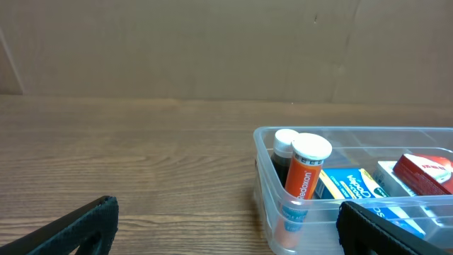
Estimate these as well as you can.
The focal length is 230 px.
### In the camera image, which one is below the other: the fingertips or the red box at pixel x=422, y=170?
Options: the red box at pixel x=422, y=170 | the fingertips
the fingertips

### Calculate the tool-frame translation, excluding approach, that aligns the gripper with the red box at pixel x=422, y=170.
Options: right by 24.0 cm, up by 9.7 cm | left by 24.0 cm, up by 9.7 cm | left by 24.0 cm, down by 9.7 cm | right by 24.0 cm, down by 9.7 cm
right by 24.0 cm, down by 9.7 cm

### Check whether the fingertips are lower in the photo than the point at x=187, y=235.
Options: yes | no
no

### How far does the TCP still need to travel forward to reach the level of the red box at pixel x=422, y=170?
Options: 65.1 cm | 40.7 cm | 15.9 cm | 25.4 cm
15.9 cm

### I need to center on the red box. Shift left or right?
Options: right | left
right

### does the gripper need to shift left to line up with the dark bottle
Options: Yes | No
No

